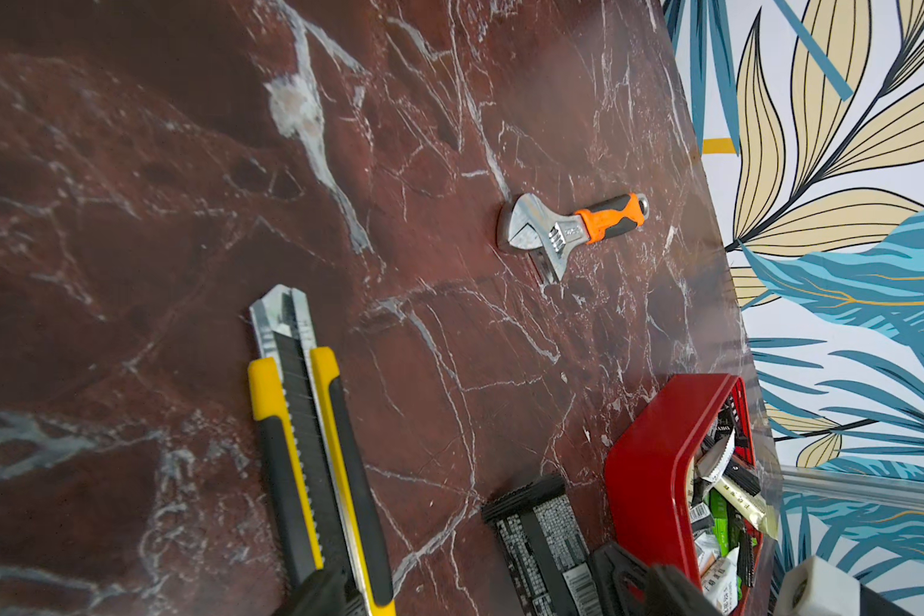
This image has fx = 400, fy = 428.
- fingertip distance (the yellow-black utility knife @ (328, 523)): 80 mm
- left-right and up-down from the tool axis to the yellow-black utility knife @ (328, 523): Left by 60 mm, down by 30 mm
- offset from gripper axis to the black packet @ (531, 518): Right by 21 mm, down by 81 mm
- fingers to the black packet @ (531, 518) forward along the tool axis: 93 mm
